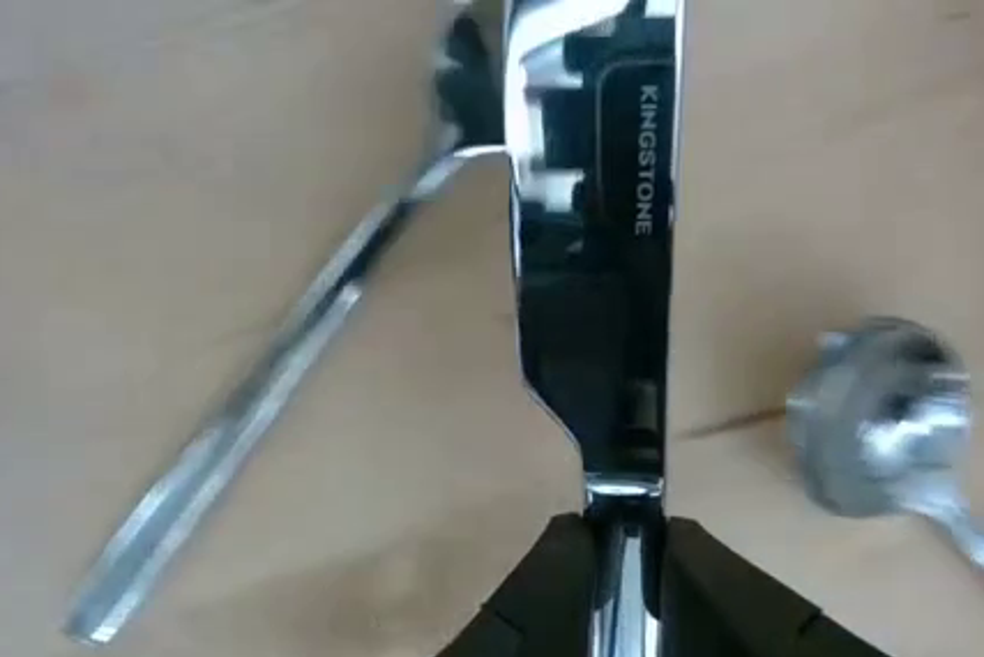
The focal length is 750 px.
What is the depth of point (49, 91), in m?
0.11
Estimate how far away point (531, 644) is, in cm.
6.6
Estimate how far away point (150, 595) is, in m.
0.15
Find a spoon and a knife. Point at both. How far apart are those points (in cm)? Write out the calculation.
Spoon: pixel (171, 508), depth ~ 14.0 cm
Knife: pixel (591, 70), depth ~ 8.0 cm
Gap across the image ~ 9.2 cm
Depth gap = 14.0 - 8.0 = 6.0 cm
Distance = sqrt(gap across the image**2 + depth gap**2) = sqrt(9.2**2 + 6.0**2) = 11.0 cm
